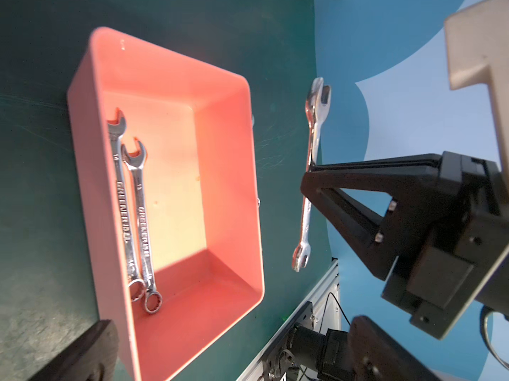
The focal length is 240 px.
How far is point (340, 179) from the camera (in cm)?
16.0
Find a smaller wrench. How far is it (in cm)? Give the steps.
Position in the image: (116, 129)
Edge pixels: (116, 123), (139, 299)
Apparent span = sqrt((139 - 116)^2 + (299 - 123)^2) = 177 px
Real span: about 16.3 cm
Distance from the camera = focal length * real span / apparent span = 240 * 16.3 / 177 = 22.1 cm
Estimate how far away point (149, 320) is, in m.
0.242
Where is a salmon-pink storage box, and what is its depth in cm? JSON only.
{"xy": [183, 102], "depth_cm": 28.1}
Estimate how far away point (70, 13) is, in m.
0.198
